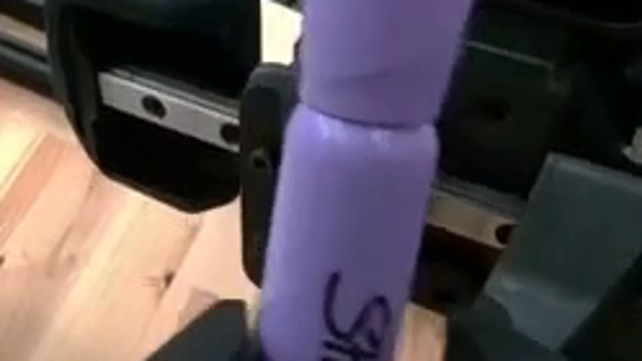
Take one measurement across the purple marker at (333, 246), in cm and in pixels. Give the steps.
Physical size ≈ 1.6 cm
Opposite edges: (270, 232), (413, 264)
Size in pixels = √((413 - 270)² + (264 - 232)²) = 147 px
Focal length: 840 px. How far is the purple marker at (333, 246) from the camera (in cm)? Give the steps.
Depth = focal length × physical size / size in pixels = 840 × 1.6 / 147 = 9.1 cm
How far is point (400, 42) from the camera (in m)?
0.081
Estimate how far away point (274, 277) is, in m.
0.093
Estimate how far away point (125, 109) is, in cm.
18.0
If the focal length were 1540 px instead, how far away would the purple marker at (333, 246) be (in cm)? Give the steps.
Depth = focal length × physical size / size in pixels = 1540 × 1.6 / 147 = 16.8 cm
